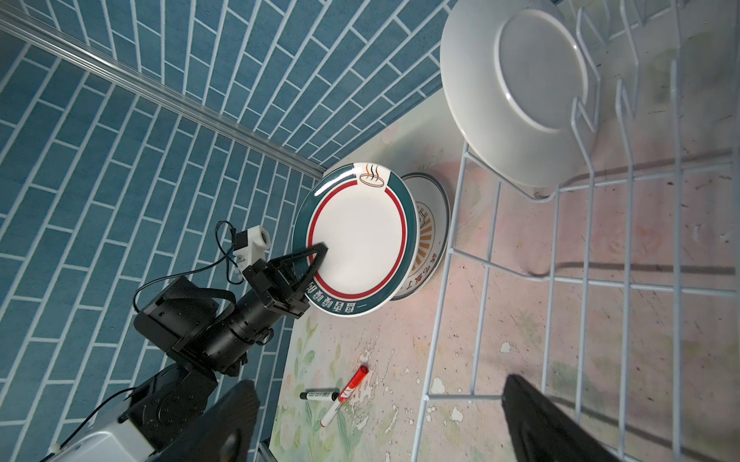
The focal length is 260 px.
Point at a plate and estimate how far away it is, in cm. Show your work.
Location: (358, 209)
Edges: (336, 169), (378, 307)
Size in pixels = sqrt((378 - 336)^2 + (307 - 169)^2) = 144 px
Real size ≈ 19.5 cm
Distance from the camera = focal length * real size / size in pixels = 260 * 19.5 / 144 = 35.2 cm
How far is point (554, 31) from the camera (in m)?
0.230
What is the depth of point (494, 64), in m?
0.209
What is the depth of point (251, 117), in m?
0.679
